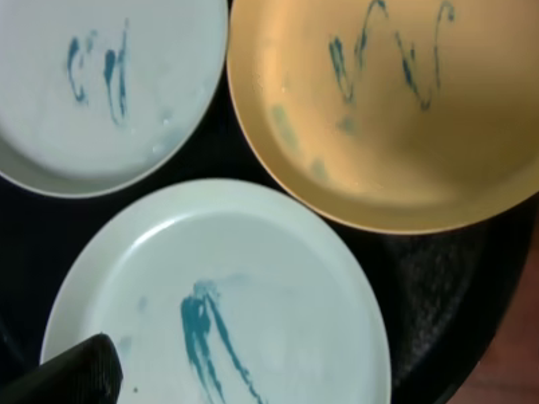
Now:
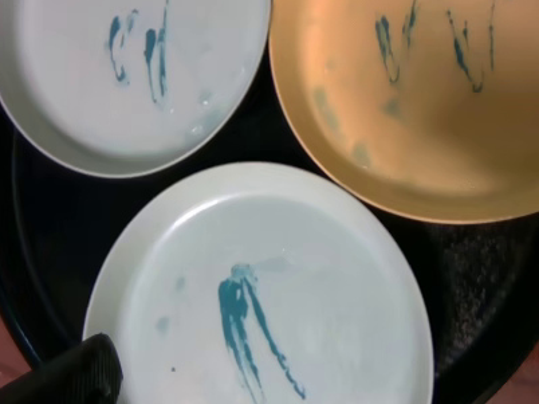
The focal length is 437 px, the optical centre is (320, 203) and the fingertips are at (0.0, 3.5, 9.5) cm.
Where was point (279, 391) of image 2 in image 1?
out of view
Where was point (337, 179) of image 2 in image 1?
[295, 194]
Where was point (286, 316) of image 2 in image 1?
[248, 330]
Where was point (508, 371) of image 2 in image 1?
[462, 375]
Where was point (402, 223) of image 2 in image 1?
[359, 236]
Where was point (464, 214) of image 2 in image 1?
[418, 224]
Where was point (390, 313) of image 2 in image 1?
[349, 325]
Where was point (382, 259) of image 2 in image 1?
[341, 273]
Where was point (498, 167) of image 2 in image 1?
[447, 179]
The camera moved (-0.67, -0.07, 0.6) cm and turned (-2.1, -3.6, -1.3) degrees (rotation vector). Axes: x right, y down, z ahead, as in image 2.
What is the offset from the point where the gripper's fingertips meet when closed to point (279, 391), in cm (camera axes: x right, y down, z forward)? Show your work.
Match in image 1: out of view, so can't triangulate
Estimated depth ≈ 21.9 cm
Right of the camera = (x − centre x) × depth / focal length = (279 − 320) × 21.9 / 437 = -2.1 cm
Down from the camera = (y − centre y) × depth / focal length = (391 − 203) × 21.9 / 437 = 9.4 cm
Offset = (right, down, depth) − fingertips = (-2.1, 9.4, 21.9) − (0.0, 3.5, 9.5) = (-2.1, 5.9, 12.4) cm
Between the fingers? no
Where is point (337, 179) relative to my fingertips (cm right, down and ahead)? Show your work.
Match in image 1: (295, 194)
Lens distortion: small
With the camera's turn undone = (295, 194) rotated by (2.1, 3.6, 1.3) degrees = (323, 178)
Shift in x = 323 − 337 = -14 px
Pixels from centre = 323 − 320 = 3 px
Depth = (focal length × move right − pixels from centre × move ahead) / shift = (437 × (-0.67) − 3 × 0.6) / (-14) = (-292.79 − 1.8) / (-14) = -294.59 / (-14) = 21.0 cm
Right of the camera = (x − centre x) × depth / focal length = (337 − 320) × 21.0 / 437 = 0.8 cm
Down from the camera = (y − centre y) × depth / focal length = (179 − 203) × 21.0 / 437 = -1.2 cm
Offset = (right, down, depth) − fingertips = (0.8, -1.2, 21.0) − (0.0, 3.5, 9.5) = (0.8, -4.7, 11.5) cm
Between the fingers? no
